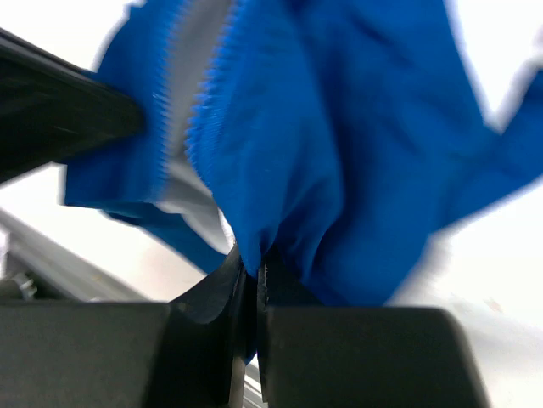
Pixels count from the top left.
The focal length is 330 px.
Prompt: If I'm looking through this camera, how far away is the surface at (x=125, y=32)?
Response: 143 mm.

Prompt: How much more remote from the camera is the surface at (x=75, y=262) than the surface at (x=125, y=326)?
Response: 373 mm.

Prompt: How far back from the lens is the surface at (x=56, y=226)?
Response: 430 mm.

Prompt: Report the depth value at the surface at (x=145, y=226).
Response: 309 mm.

Prompt: Could you estimate how far the surface at (x=108, y=247) is from the camera?
Response: 362 mm.

Prompt: Report the depth value at the surface at (x=375, y=304).
Response: 197 mm.

Prompt: What distance is there between the surface at (x=125, y=326) and the surface at (x=56, y=226)?
Response: 479 mm.

